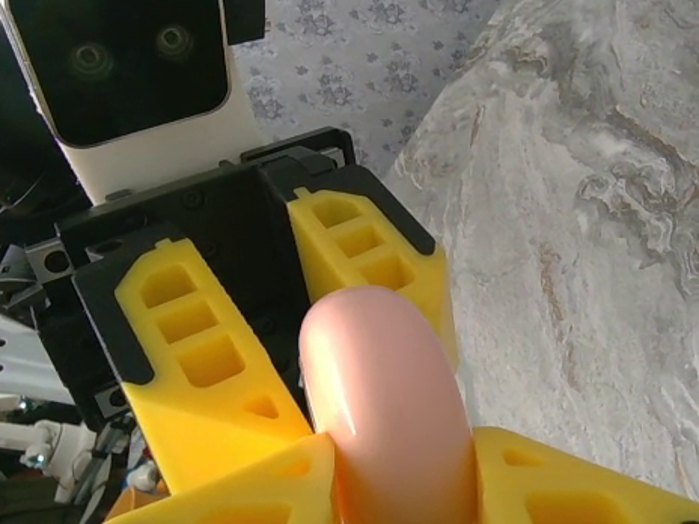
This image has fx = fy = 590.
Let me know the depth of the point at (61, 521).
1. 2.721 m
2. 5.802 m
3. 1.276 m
1
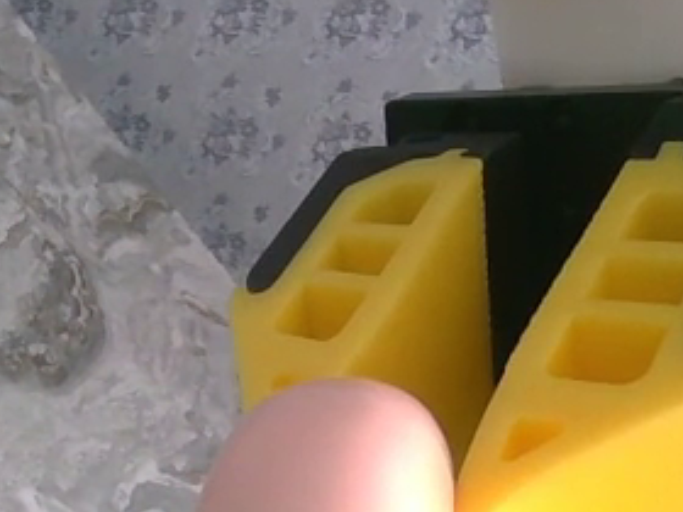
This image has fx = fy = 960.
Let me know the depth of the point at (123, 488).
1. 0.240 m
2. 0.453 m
2
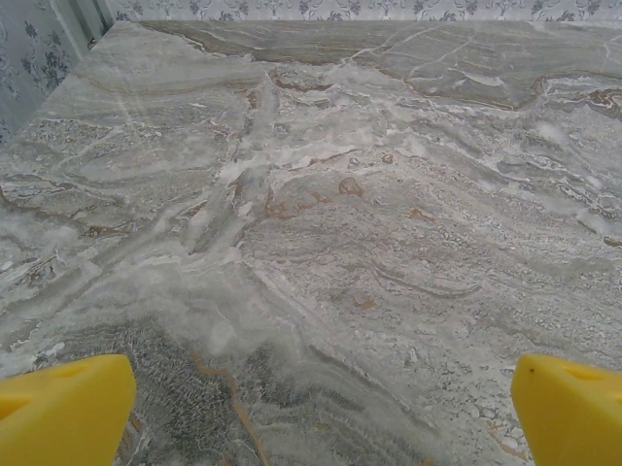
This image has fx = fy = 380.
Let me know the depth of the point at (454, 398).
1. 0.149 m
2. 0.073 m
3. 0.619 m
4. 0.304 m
1
